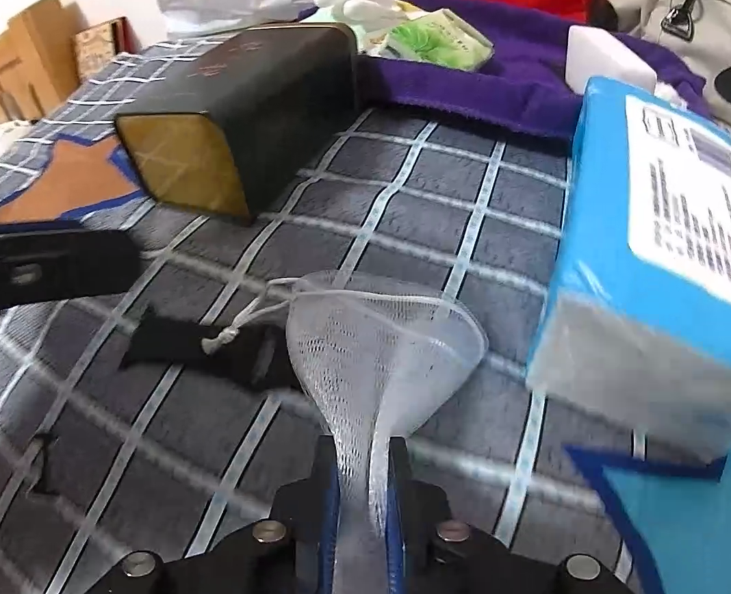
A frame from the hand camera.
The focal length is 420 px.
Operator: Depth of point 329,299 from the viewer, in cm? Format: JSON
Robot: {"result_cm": 14.6}
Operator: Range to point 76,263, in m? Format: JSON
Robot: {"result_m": 0.093}
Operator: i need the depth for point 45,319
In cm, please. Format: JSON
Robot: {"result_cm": 16.8}
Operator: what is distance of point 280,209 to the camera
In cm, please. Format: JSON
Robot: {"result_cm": 19.7}
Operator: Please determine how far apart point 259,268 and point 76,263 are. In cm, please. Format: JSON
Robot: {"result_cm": 8.9}
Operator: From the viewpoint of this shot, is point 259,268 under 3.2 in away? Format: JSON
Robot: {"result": false}
